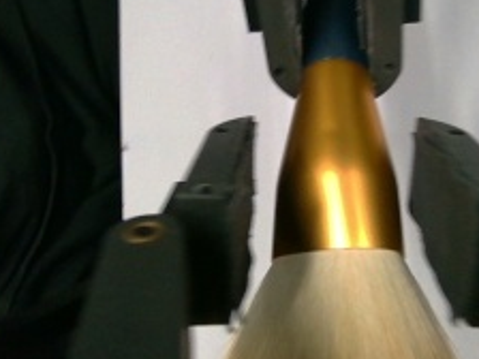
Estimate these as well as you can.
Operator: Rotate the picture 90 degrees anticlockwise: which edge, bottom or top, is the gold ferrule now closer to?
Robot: Top.
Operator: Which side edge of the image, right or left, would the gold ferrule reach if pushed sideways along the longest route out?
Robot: Left.
